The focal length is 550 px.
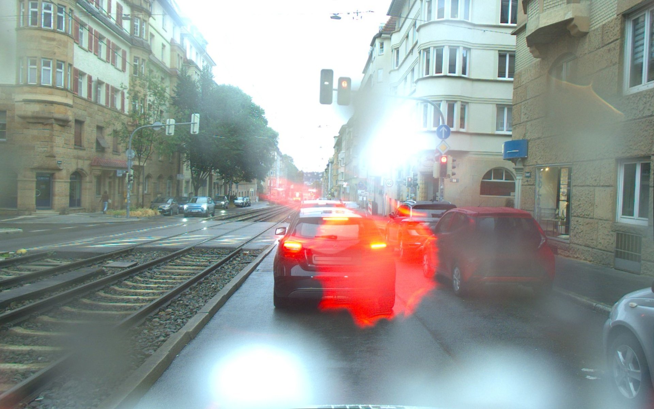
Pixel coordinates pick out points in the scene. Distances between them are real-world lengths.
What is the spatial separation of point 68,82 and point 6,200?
7.94 metres

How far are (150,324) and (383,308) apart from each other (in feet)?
10.3

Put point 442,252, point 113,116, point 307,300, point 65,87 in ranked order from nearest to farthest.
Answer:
point 307,300, point 442,252, point 65,87, point 113,116

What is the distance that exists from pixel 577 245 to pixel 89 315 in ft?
39.4

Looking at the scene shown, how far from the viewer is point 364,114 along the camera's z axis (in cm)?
7271

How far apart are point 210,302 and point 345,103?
1488cm

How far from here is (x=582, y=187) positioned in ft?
47.1

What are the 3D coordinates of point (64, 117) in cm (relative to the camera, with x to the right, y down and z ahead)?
(-1664, -497, 3414)

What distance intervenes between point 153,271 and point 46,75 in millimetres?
26591

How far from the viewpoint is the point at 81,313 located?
25.8 feet

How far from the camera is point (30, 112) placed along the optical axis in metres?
33.2

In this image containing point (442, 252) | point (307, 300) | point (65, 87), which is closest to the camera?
point (307, 300)

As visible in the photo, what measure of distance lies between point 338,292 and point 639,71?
9.78 metres

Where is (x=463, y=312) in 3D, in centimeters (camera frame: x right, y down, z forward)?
(188, 151, 787)

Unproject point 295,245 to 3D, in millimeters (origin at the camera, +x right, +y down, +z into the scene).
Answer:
(-513, 585, 7622)

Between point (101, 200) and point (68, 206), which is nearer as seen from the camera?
point (68, 206)

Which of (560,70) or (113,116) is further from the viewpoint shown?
(113,116)

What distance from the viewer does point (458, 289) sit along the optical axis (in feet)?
31.0

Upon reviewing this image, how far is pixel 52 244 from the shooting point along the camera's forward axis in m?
16.5

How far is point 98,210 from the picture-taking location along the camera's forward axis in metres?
41.3

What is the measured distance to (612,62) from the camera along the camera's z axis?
13045 millimetres

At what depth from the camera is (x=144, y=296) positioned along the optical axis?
938 cm

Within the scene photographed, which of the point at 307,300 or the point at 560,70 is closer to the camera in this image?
the point at 307,300
